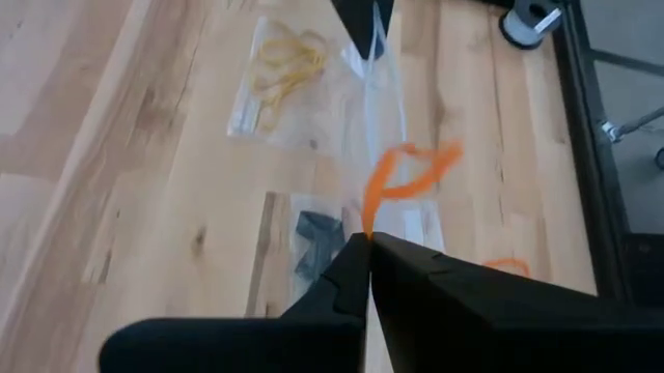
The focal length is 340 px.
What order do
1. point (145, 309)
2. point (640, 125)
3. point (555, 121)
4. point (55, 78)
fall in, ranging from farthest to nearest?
1. point (640, 125)
2. point (555, 121)
3. point (55, 78)
4. point (145, 309)

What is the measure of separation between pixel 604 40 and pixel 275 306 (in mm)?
2109

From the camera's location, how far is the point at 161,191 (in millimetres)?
304

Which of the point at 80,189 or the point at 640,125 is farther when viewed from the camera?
the point at 640,125

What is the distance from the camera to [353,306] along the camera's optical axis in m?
0.06

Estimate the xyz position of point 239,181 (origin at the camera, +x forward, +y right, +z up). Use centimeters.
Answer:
(32.0, -9.0, 0.7)

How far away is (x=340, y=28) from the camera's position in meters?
0.41

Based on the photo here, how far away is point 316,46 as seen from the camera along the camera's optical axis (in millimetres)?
390

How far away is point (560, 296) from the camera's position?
52mm

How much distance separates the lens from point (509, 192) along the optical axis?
1.233ft

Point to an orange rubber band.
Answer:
(404, 173)

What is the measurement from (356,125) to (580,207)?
0.916ft

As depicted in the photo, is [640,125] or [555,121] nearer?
[555,121]

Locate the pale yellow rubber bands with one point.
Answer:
(288,54)

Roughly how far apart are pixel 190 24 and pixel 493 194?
0.38m

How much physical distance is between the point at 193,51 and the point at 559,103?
1.493 ft

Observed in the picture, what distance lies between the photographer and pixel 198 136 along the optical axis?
1.074ft

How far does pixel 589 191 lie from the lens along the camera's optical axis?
38.5 centimetres

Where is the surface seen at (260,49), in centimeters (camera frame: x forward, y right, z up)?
(37.4, -8.1, 15.6)
